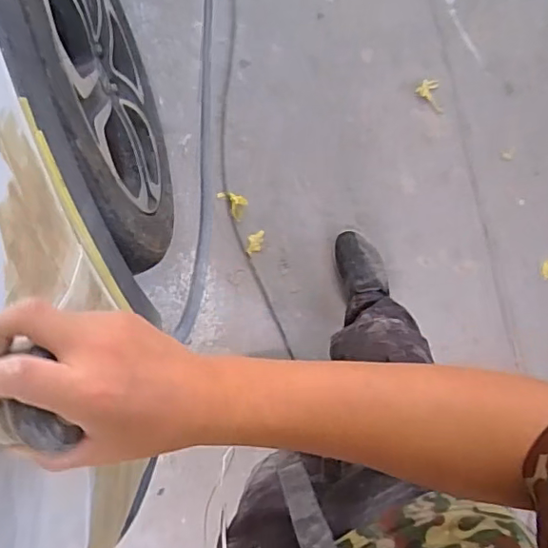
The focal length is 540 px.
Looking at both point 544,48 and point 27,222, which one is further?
point 544,48

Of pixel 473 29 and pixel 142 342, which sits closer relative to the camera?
pixel 142 342

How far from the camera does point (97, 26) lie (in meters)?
0.881

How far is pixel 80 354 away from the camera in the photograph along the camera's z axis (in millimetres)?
307

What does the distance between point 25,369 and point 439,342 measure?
108.1 centimetres

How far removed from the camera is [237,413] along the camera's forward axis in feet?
1.118

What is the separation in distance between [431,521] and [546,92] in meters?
1.061

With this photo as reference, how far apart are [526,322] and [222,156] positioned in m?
0.801

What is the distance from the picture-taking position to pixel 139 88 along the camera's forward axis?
1075 mm

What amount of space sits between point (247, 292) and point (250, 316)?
0.186 ft

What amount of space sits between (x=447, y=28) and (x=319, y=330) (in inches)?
28.66

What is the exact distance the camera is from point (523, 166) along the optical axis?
3.946 ft

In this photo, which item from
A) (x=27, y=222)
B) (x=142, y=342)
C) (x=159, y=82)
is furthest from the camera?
(x=159, y=82)

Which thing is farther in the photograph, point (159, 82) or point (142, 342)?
point (159, 82)

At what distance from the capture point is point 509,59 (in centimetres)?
121.4

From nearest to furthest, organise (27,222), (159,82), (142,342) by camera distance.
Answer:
(142,342)
(27,222)
(159,82)

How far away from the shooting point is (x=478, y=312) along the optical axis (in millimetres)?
1246

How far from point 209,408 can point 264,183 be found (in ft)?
3.015

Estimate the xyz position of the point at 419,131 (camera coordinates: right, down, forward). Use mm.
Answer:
(318, -311, 1191)

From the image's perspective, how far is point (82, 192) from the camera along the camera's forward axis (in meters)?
0.540

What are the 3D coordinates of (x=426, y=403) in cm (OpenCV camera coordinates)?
(9.2, 7.8, 32.7)

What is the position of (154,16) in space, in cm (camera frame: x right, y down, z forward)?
(-25.1, -54.0, 114.2)

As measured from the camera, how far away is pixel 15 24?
0.467 metres
